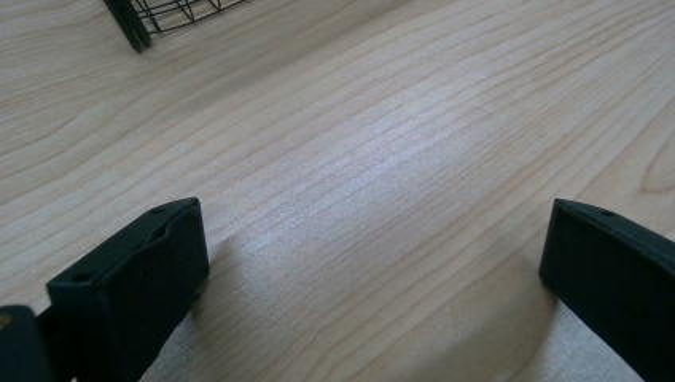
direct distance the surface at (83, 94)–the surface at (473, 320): 15.0 centimetres
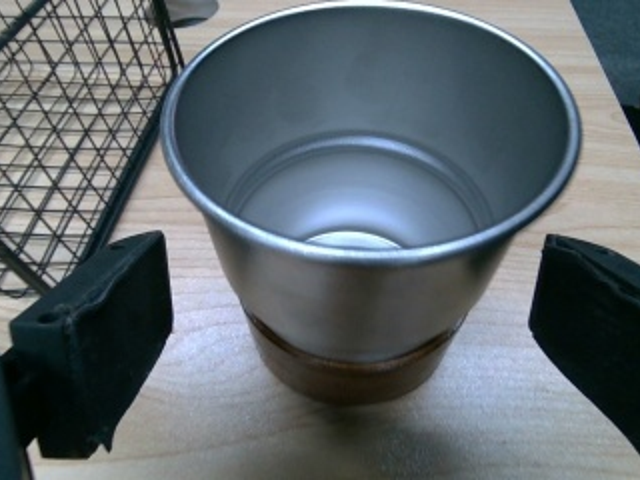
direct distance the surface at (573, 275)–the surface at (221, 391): 10.3 centimetres
